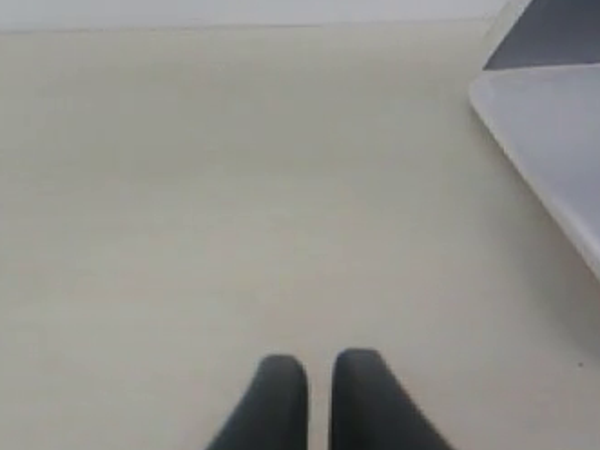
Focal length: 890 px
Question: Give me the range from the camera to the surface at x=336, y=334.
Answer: Approximately 15.6 in.

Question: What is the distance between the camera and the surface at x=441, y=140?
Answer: Its depth is about 21.0 in.

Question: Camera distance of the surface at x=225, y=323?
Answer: It's roughly 16.0 in from the lens.

